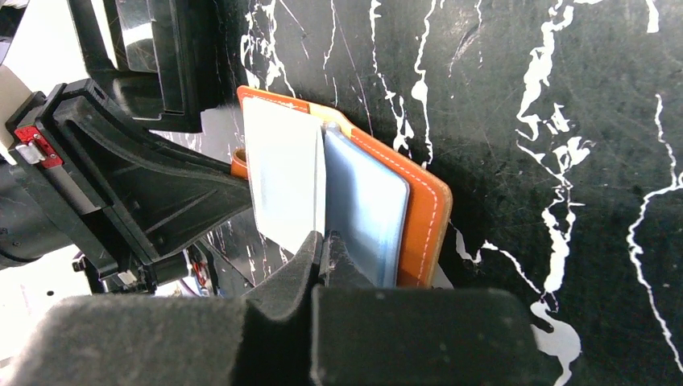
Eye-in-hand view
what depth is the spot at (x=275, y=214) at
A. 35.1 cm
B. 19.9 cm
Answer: B. 19.9 cm
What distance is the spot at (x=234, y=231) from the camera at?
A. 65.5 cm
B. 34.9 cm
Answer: B. 34.9 cm
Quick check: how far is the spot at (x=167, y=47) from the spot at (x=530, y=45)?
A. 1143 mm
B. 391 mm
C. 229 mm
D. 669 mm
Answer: C. 229 mm
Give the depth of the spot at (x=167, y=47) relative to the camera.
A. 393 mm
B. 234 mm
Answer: B. 234 mm
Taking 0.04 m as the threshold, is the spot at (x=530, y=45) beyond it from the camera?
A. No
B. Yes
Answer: B. Yes
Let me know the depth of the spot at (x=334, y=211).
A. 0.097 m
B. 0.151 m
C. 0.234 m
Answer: B. 0.151 m
